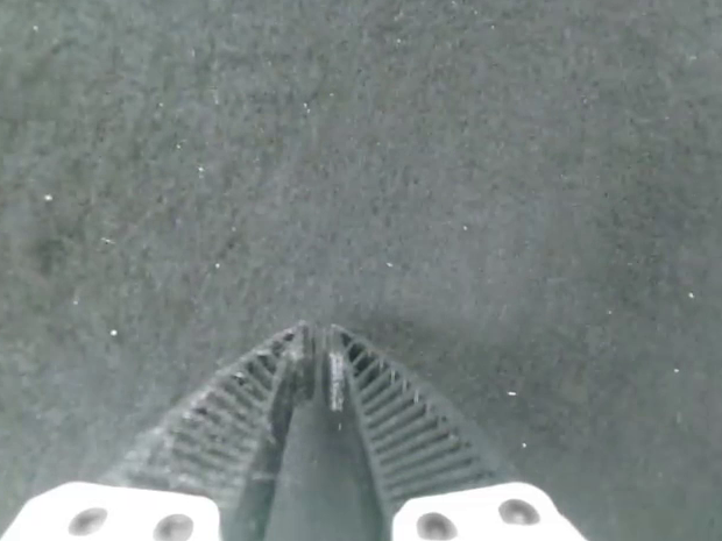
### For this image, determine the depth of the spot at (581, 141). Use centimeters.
15.3 cm

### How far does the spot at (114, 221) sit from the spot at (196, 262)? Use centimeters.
2.3 cm

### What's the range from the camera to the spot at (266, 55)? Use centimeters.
14.4 cm

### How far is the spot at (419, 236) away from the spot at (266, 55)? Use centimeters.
6.6 cm

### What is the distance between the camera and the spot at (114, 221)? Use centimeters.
13.7 cm

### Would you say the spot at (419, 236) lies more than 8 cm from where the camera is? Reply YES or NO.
YES

